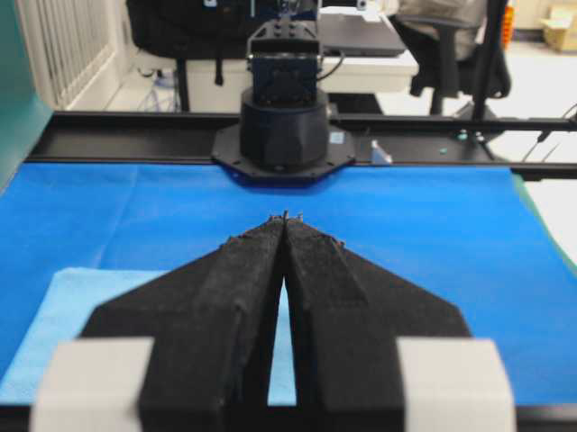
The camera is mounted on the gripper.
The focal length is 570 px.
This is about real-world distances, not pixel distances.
- direct distance the spot at pixel (244,151)–the spot at pixel (106,176): 200 millimeters
- the spot at pixel (180,178) distance from viewpoint: 810 millimeters
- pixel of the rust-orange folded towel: not in this picture
- camera depth of the towel @ (64,314): 101 millimeters
